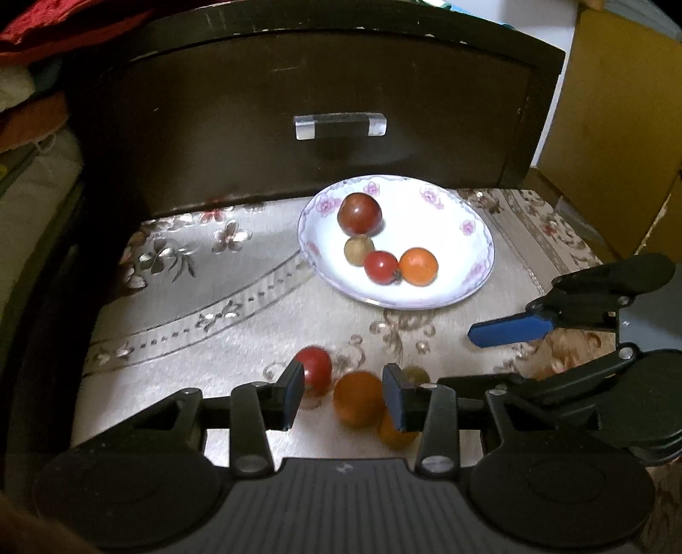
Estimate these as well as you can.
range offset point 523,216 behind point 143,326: 11.6 cm.
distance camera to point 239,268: 28.5 cm.
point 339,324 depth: 25.2 cm.
